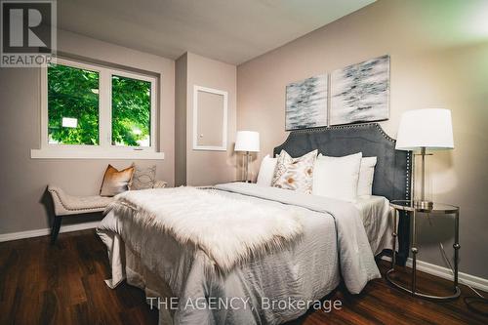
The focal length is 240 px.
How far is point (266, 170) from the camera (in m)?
2.895
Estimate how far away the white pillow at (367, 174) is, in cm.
227.5
